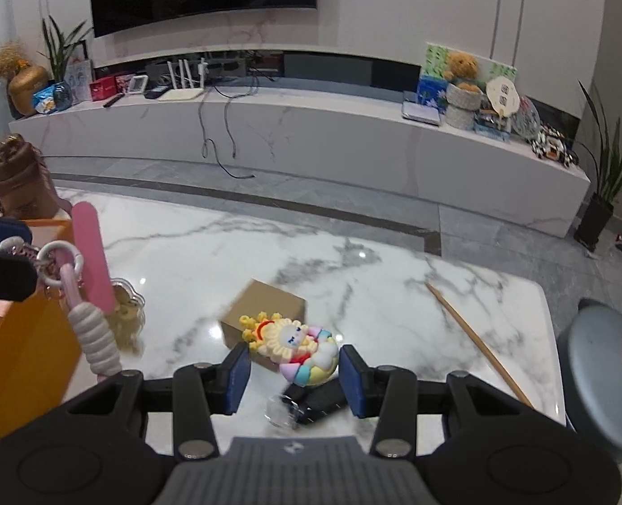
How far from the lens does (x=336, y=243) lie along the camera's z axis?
43.4 centimetres

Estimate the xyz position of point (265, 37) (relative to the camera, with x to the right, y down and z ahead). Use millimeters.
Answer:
(-184, -945, 1242)

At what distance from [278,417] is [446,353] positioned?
17.8 cm

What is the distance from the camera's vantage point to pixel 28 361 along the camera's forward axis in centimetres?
20.1

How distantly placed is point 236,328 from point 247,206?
3.200 feet

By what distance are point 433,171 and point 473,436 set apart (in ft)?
4.170

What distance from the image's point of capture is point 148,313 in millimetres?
334

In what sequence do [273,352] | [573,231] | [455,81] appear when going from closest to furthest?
1. [273,352]
2. [455,81]
3. [573,231]

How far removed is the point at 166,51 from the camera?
135.8 cm

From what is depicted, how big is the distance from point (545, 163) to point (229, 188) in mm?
1250

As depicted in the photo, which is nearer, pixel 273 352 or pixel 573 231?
pixel 273 352

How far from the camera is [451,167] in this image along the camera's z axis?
1165mm

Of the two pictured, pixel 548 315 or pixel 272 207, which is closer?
pixel 548 315

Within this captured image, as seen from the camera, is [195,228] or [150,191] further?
[150,191]

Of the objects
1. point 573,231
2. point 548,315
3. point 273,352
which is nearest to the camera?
point 273,352

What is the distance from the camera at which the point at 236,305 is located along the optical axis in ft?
0.961

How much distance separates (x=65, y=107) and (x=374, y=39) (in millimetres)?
1744

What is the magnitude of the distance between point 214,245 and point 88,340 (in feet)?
1.041

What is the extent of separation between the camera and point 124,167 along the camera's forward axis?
1463 millimetres

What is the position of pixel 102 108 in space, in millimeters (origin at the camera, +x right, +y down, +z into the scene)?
(-1037, -752, 1354)

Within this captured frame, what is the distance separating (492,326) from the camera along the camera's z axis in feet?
1.112

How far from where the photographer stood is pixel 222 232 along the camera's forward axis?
0.443 m

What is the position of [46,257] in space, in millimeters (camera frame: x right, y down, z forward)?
(-112, 0, 111)
